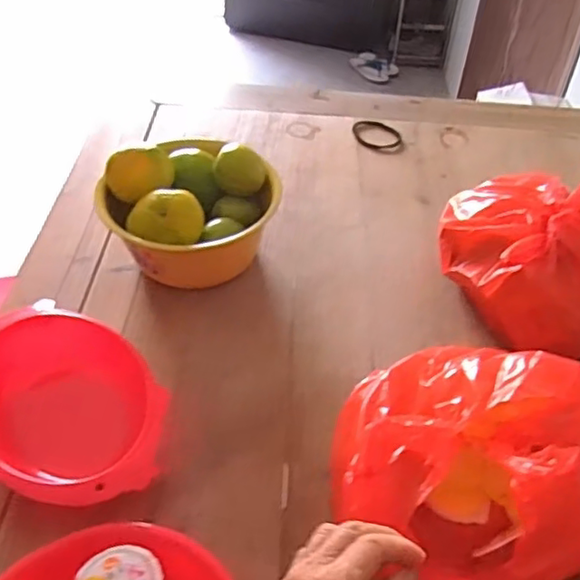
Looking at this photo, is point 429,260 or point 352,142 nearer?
point 429,260

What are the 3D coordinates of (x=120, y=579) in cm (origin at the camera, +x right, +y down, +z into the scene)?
(-11.4, 19.6, 42.6)

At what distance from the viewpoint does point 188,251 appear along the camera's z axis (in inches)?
24.50

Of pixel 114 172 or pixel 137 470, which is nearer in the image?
pixel 137 470

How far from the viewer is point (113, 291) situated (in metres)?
0.67

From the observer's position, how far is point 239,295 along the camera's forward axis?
0.67m

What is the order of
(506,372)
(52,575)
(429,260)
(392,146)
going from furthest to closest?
1. (392,146)
2. (429,260)
3. (506,372)
4. (52,575)

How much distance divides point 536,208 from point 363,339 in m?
0.21

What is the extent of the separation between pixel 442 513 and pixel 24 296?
1.514ft

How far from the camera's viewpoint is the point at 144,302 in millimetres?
661

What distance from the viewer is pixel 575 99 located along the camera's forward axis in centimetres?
150.2

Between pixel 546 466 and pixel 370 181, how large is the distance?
48.9 centimetres

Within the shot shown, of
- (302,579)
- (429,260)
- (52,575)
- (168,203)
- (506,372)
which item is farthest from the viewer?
(429,260)

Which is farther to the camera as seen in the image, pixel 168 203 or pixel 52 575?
pixel 168 203

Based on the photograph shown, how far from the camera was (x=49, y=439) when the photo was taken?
0.55 m

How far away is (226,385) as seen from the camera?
0.58 metres

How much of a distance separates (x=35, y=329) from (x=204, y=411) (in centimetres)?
16.8

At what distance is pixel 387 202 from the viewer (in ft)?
2.58

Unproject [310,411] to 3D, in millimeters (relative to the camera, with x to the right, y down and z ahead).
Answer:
(19, 110, 565)

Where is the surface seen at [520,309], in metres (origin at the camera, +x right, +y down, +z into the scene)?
(0.212, 0.018, 0.566)

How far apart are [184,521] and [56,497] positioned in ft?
0.32

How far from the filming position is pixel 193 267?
0.63 m
